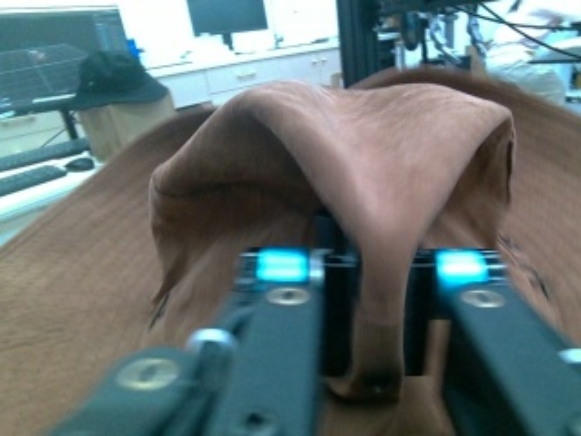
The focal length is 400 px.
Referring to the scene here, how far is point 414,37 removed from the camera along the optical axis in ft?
9.843

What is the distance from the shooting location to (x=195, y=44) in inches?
109.00

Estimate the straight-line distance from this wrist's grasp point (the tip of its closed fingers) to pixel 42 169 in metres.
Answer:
1.400

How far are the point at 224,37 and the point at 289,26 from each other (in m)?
0.605

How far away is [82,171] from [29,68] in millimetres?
451

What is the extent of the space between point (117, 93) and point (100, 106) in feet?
0.199

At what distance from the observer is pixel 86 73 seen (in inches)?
48.05

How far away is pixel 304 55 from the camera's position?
2971 mm

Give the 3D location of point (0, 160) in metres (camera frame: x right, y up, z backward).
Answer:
(-0.985, 0.196, -1.432)

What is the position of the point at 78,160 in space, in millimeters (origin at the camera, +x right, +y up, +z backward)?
(-654, 178, -1284)

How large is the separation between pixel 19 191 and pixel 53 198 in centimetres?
11.5

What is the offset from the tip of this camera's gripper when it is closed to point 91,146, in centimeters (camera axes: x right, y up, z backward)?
(-65.4, 23.8, -121.2)

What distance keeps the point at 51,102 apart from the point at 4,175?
308mm

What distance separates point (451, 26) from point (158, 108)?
2.345 meters

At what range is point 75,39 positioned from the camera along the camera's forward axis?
144.3 centimetres

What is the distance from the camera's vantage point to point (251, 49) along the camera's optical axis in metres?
2.982

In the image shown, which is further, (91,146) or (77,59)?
(77,59)

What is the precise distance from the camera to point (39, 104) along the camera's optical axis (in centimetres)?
143.0

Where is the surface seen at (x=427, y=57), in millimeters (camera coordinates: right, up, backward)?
(1061, 1242, -2952)

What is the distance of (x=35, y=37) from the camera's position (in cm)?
137.6

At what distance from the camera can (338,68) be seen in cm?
321.4
